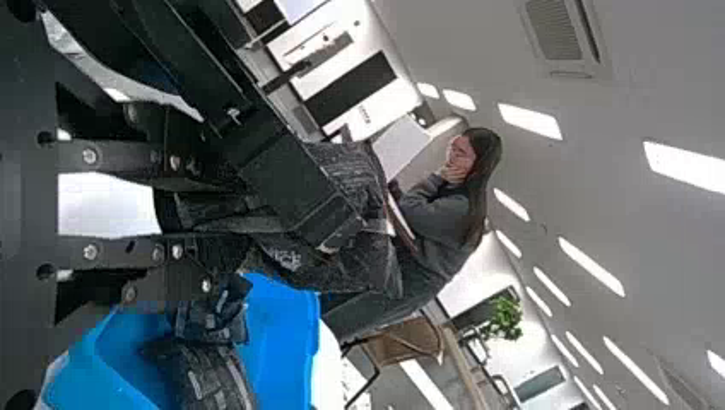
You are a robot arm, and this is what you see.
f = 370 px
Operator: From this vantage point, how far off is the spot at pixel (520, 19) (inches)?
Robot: 130.3 in
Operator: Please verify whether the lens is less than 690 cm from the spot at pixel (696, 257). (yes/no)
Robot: yes
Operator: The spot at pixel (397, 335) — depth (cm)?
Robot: 201.6 cm
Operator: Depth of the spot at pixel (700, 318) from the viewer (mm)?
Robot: 3526 mm
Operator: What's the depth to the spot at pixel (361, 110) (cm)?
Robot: 773.0 cm
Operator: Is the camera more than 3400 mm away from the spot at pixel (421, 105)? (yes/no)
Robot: yes
